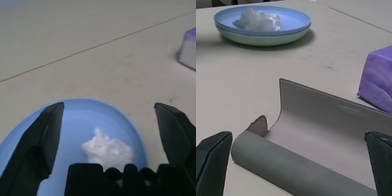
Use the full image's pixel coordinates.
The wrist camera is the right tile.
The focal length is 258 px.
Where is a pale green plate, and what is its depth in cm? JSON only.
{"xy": [263, 38], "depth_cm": 44.8}
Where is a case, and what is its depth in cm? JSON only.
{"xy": [328, 143], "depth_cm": 26.8}
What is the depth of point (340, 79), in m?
0.385
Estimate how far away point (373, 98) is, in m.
0.318
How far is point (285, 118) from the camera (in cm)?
29.1
